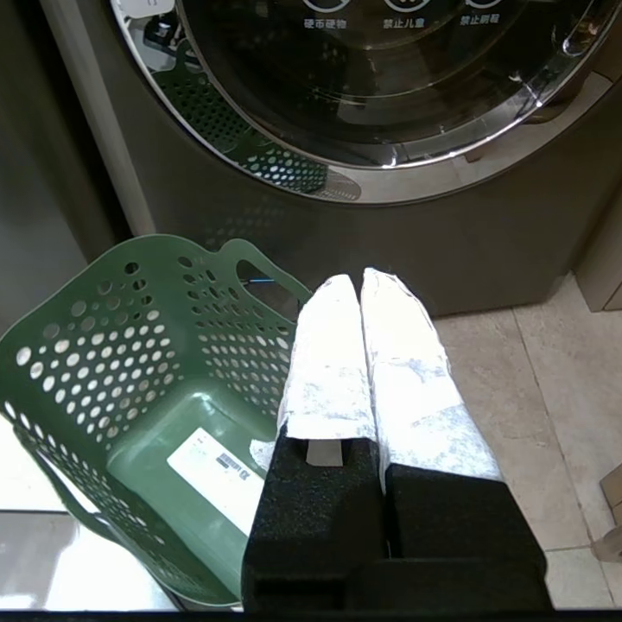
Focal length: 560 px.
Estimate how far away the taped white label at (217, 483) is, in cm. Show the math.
Actual size ≈ 6.8 cm
Edges: (205, 498), (239, 460)
Apparent size = √((239 − 205)² + (498 − 460)²) = 51 px
Depth = focal length × actual size ÷ apparent size = 560 × 6.8 ÷ 51 = 74.7 cm
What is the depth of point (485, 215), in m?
0.723
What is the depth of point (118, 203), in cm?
75.3
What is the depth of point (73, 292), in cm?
61.3
